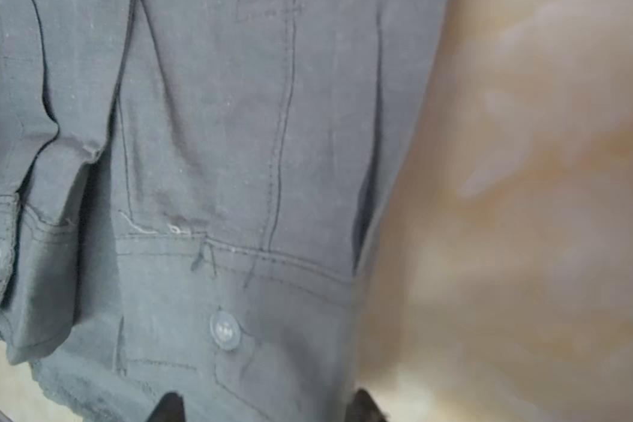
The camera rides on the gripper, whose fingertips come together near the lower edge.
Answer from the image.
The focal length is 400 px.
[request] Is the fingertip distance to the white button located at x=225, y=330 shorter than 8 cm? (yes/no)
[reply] Yes
